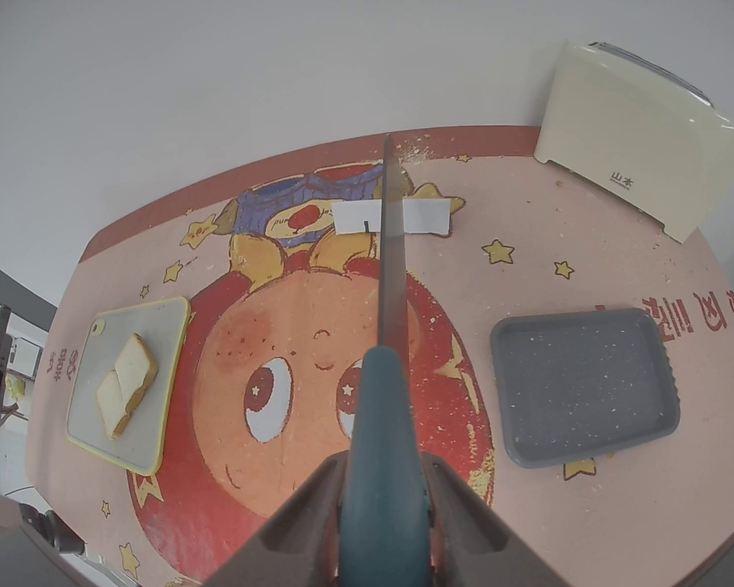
Question: Now determine: point (181,499) or point (438,118), which is farther from the camera?
Answer: The farther one is point (438,118).

Question: So how far away from us is point (306,350) in this picture?
Answer: Point (306,350) sits about 22.0cm away.

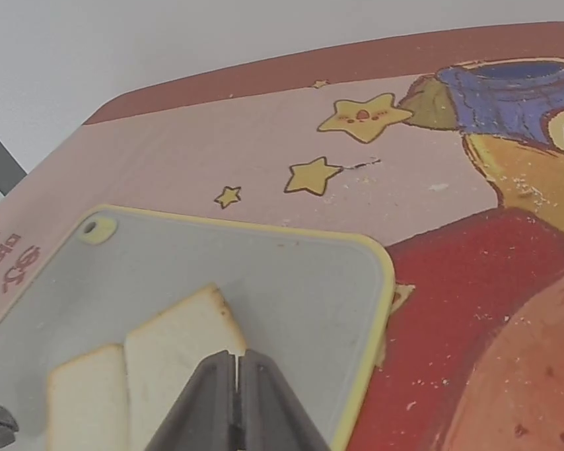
Question: Now determine: point (517,362) or point (69,251), which is farther from the camera?
Answer: The farther one is point (69,251).

Question: So how far away from us is point (452,88) in this picture?
Answer: Point (452,88) sits about 23.3cm away.

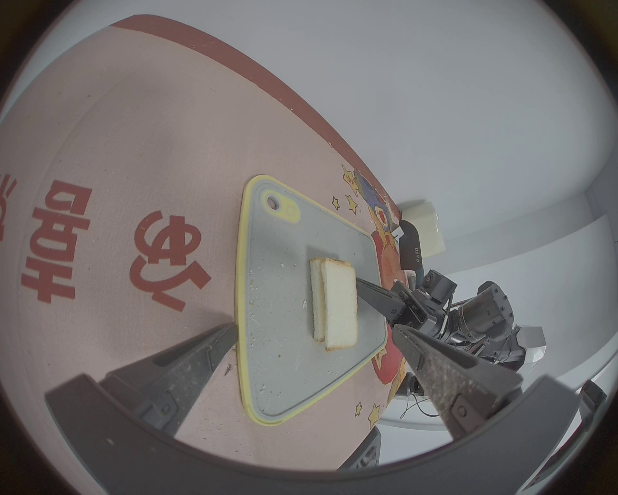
Question: Now determine: point (394,360) or point (319,397), which is farther from the camera?
Answer: The farther one is point (394,360).

Question: So how far away from us is point (361,290) in this picture?
Answer: Point (361,290) sits about 19.5cm away.

